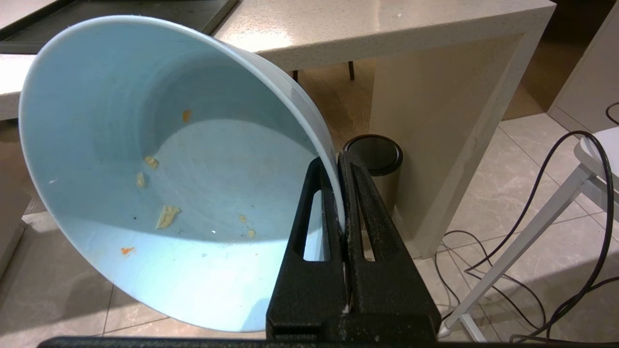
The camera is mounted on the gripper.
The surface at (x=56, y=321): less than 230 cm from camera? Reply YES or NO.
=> YES
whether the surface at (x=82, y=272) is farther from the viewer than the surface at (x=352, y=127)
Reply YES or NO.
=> NO
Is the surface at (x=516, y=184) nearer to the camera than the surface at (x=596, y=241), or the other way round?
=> surface at (x=596, y=241)
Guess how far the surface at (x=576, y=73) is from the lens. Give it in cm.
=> 138.3
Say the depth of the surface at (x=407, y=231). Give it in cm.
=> 116.2
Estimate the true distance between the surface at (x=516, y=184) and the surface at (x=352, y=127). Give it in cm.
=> 79.3
